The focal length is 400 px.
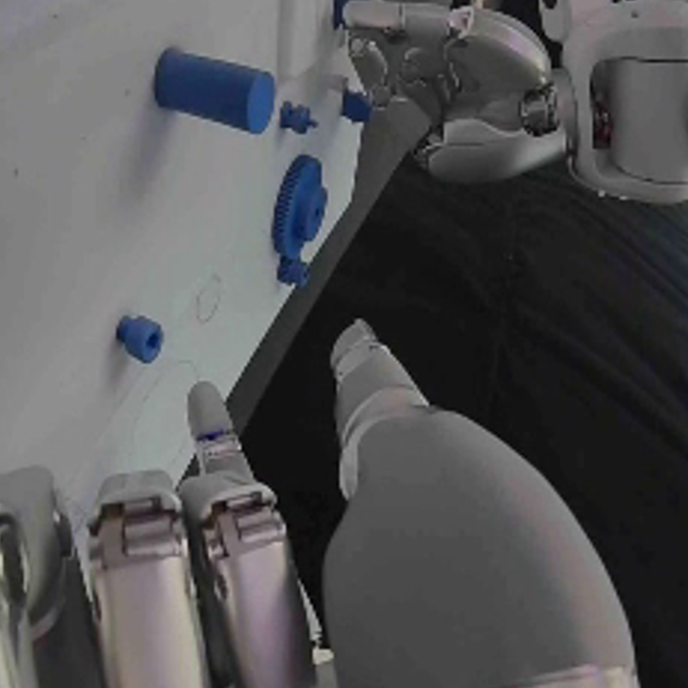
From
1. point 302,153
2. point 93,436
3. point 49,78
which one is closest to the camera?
point 49,78

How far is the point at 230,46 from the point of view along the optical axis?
151 millimetres

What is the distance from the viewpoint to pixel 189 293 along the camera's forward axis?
18.8 cm

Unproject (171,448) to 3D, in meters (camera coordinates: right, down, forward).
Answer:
(-0.102, 0.047, 0.218)

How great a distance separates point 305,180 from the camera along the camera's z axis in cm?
26.6

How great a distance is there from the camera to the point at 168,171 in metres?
0.138

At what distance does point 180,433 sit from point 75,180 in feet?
0.505

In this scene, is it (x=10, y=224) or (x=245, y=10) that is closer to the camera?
(x=10, y=224)

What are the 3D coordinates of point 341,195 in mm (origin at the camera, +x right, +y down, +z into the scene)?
(-3, -120, 396)

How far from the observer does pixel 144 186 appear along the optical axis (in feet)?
0.418

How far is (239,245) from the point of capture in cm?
22.8

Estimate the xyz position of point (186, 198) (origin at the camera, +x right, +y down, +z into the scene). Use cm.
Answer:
(-6.4, -5.0, 15.6)

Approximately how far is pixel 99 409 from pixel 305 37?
18.4 cm

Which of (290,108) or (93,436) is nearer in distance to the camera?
(93,436)

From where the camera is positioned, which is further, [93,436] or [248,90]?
[93,436]

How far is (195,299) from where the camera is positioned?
0.197 meters

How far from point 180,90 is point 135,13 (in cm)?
2.4

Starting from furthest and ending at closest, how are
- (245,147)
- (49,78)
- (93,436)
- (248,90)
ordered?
(245,147) → (93,436) → (248,90) → (49,78)

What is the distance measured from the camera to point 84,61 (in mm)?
87

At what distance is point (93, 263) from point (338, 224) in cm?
34.8

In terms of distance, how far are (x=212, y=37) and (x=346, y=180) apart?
0.889 ft

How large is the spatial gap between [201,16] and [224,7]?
1.8 centimetres

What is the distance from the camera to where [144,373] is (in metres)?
0.171
